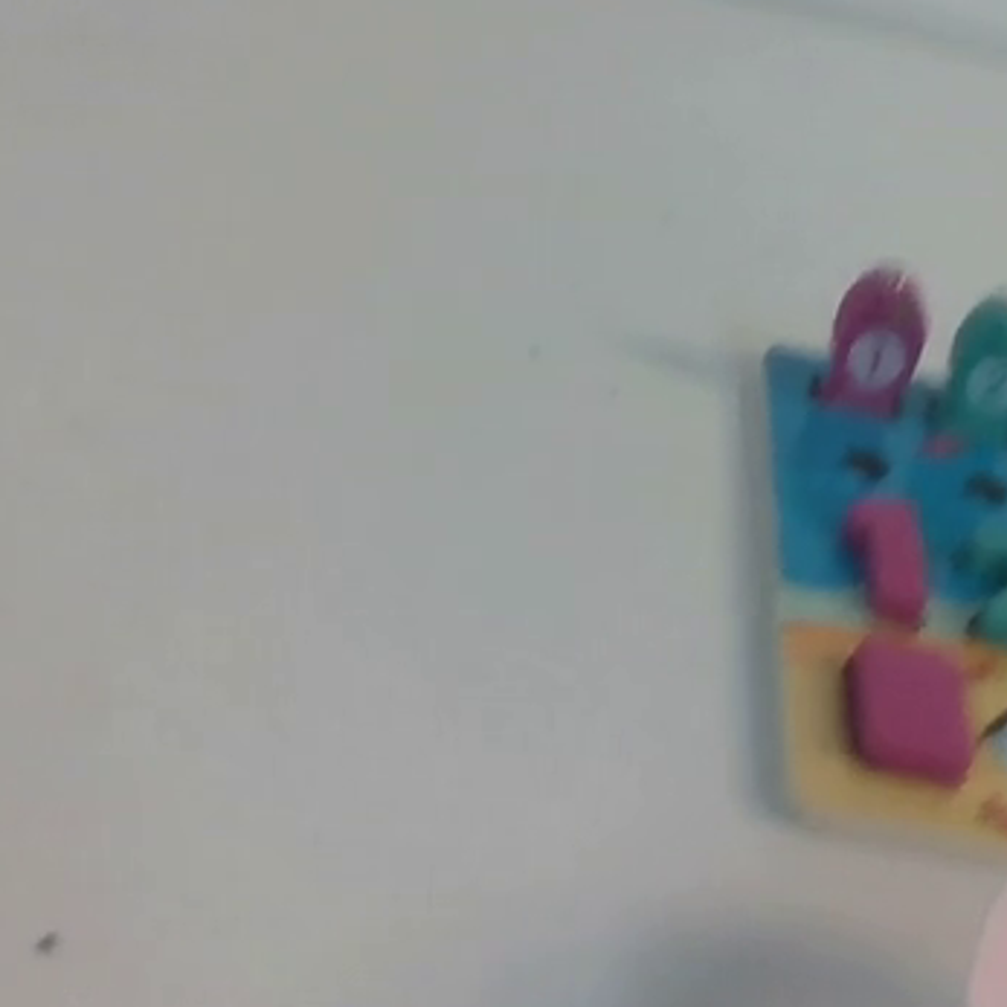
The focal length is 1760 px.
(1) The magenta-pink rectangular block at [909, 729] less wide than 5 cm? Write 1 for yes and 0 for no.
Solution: 1
